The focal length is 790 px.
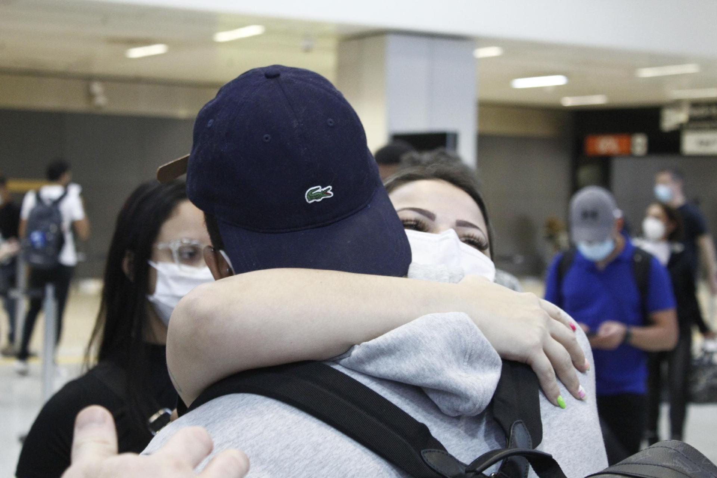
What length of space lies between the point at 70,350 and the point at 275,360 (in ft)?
26.2

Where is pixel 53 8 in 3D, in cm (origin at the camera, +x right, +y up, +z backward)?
(-245, 185, -638)

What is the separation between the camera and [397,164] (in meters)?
3.91

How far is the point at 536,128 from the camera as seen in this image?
55.4 feet

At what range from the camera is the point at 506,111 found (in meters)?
16.5

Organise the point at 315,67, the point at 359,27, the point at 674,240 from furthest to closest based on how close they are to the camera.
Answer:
the point at 315,67 → the point at 359,27 → the point at 674,240

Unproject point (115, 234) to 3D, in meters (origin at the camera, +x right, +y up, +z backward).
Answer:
(-0.60, 0.01, -1.96)

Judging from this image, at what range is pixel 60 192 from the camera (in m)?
7.80

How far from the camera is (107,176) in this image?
1336 cm

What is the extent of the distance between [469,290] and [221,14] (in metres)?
5.68

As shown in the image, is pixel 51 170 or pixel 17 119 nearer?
pixel 51 170

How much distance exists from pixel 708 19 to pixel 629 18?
1039 mm

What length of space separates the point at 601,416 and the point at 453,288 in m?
2.98

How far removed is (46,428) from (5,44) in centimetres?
895

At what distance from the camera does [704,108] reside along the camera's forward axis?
12.9 meters

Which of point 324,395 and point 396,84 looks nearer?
point 324,395

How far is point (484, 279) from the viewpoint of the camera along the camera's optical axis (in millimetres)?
1012

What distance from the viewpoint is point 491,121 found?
16.3 m

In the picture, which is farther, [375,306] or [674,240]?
[674,240]

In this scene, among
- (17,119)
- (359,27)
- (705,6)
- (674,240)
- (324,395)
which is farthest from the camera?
(17,119)

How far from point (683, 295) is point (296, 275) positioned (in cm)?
500

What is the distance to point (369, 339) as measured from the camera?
2.72 ft

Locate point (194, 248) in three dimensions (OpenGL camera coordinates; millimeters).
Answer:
(-406, -24, -1964)
